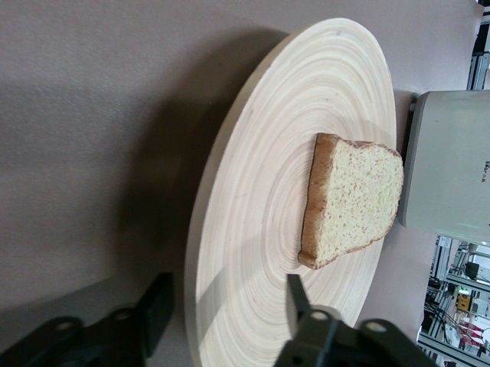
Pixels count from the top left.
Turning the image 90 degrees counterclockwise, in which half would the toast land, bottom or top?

Top

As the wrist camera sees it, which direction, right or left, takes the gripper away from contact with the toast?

Left

